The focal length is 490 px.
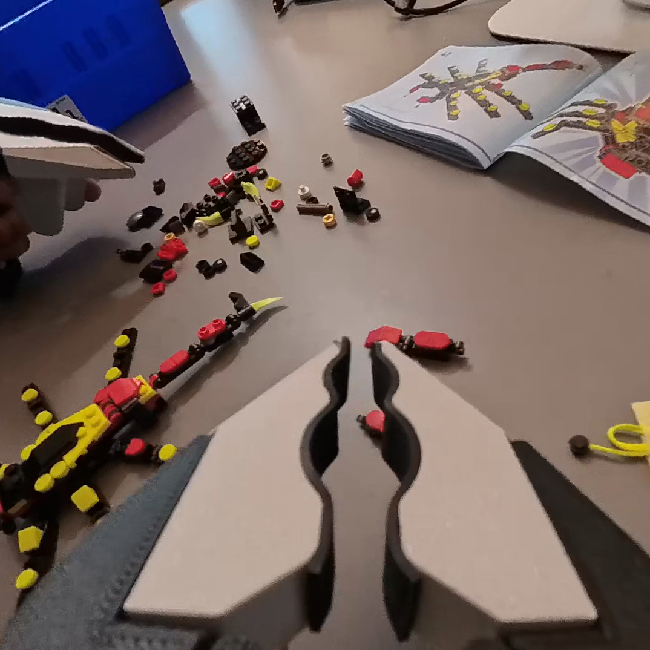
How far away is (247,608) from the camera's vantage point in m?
0.061

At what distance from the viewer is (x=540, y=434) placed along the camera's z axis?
0.558 feet

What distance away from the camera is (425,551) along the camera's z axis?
0.221 ft

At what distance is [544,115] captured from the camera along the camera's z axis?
0.290m

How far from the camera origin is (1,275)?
371 millimetres

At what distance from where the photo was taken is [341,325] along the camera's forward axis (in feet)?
0.799

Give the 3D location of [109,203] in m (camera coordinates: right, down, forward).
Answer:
(-0.171, -0.092, 0.428)

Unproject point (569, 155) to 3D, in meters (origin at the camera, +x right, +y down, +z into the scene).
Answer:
(0.121, -0.079, 0.241)

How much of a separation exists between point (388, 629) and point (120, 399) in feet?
0.517

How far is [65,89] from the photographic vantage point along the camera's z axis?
0.493 metres

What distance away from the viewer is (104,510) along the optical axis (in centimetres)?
21.6

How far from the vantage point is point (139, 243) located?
37.0cm

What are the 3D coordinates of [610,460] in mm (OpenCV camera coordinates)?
(99, 47, 155)
